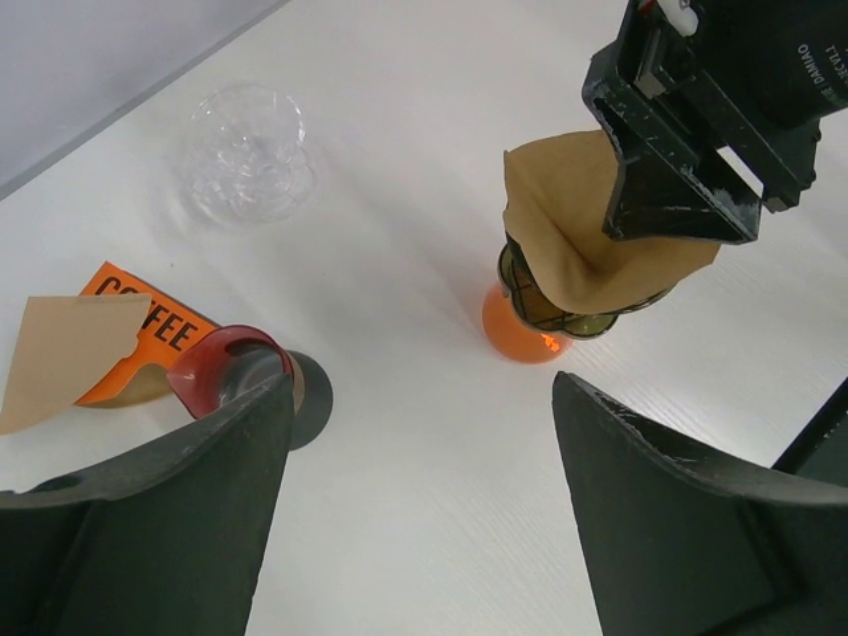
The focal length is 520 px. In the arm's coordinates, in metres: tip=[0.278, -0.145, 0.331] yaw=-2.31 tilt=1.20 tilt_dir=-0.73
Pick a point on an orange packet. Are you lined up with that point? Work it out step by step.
Orange packet: at (162, 337)
Where the gripper would land if lowered vertically: (433, 454)
Offset right in the image: about -0.222 m
Offset up in the image: about 0.091 m
Image right, in the arm's axes = (cos(yaw), sin(yaw)) = (cos(-2.31), sin(-2.31)) = (-0.674, -0.739)
Image up, in the arm's axes = (-sin(yaw), cos(yaw)) = (0.739, -0.674)
Move = offset right * image right + offset up * image up = -0.222 * (-0.674, -0.739) + 0.091 * (0.739, -0.674) = (0.217, 0.103) m
Goal = tip + move = (0.278, -0.145) + (0.217, 0.103) = (0.495, -0.042) m
Distance to move = sqrt(0.217^2 + 0.103^2) = 0.240 m
Lined up (within 0.02 m)? 0.240 >= 0.02, so no
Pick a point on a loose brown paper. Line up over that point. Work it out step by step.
Loose brown paper: at (60, 358)
Where the gripper would land if lowered vertically: (433, 454)
Offset right in the image: about -0.303 m
Offset up in the image: about 0.073 m
Image right, in the arm's axes = (cos(yaw), sin(yaw)) = (cos(-2.31), sin(-2.31)) = (-0.674, -0.739)
Image up, in the arm's axes = (-sin(yaw), cos(yaw)) = (0.739, -0.674)
Move = offset right * image right + offset up * image up = -0.303 * (-0.674, -0.739) + 0.073 * (0.739, -0.674) = (0.258, 0.175) m
Goal = tip + move = (0.278, -0.145) + (0.258, 0.175) = (0.536, 0.030) m
Distance to move = sqrt(0.258^2 + 0.175^2) = 0.312 m
Lined up already (within 0.02 m)? 0.312 >= 0.02, so no
